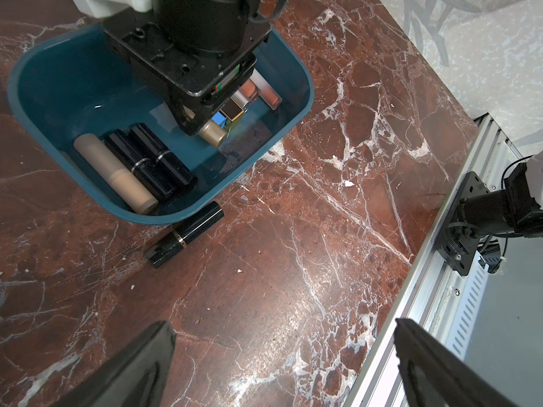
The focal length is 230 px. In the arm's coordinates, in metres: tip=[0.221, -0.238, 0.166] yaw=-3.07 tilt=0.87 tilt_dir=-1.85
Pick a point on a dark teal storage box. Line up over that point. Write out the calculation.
Dark teal storage box: at (74, 91)
Going straight down, the gripper lands at: (225, 305)
Offset right in the image ≈ -0.152 m
Offset up in the image ≈ 0.173 m
Image right, in the arm's axes = (cos(yaw), sin(yaw)) = (cos(-3.07), sin(-3.07)) = (-0.997, -0.072)
Image up, in the arm's axes = (-sin(yaw), cos(yaw)) = (0.072, -0.997)
Move = offset right · image right + offset up · image up = -0.152 · (-0.997, -0.072) + 0.173 · (0.072, -0.997) = (0.164, -0.162) m
Target = tip + move = (0.221, -0.238) + (0.164, -0.162) = (0.385, -0.400) m
Length of the move = √(0.164² + (-0.162)²) = 0.231 m
Lined up already (within 0.02 m)? 0.231 ≥ 0.02, so no
